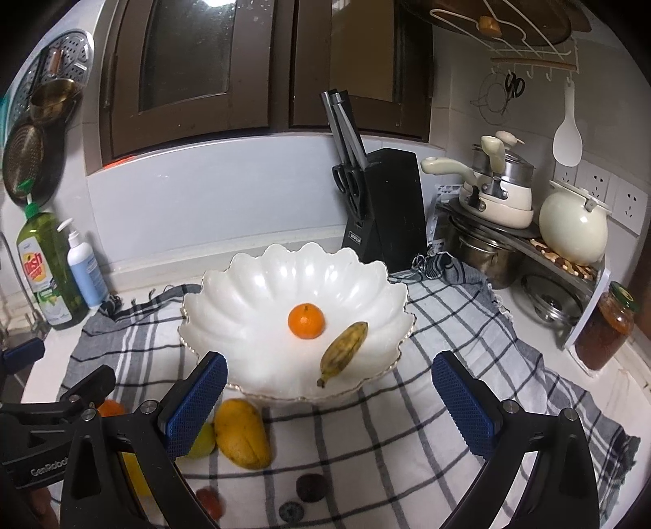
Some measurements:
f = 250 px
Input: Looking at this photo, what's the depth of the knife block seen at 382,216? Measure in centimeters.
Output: Around 39.9 centimeters.
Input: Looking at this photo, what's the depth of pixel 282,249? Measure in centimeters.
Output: Around 40.8 centimeters.
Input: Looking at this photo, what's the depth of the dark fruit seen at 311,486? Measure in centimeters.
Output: Around 15.5 centimeters.
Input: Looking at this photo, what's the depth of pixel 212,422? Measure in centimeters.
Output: Around 20.9 centimeters.
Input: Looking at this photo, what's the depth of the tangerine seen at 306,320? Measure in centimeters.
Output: Around 30.6 centimeters.
